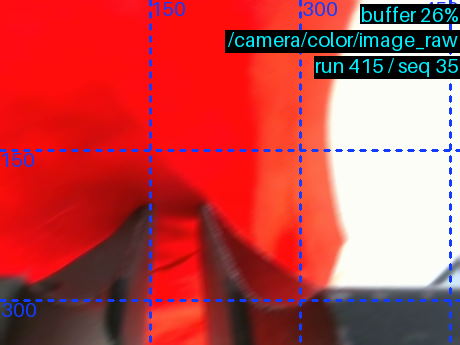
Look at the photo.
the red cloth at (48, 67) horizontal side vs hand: Left
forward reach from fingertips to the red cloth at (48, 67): 0.014 m
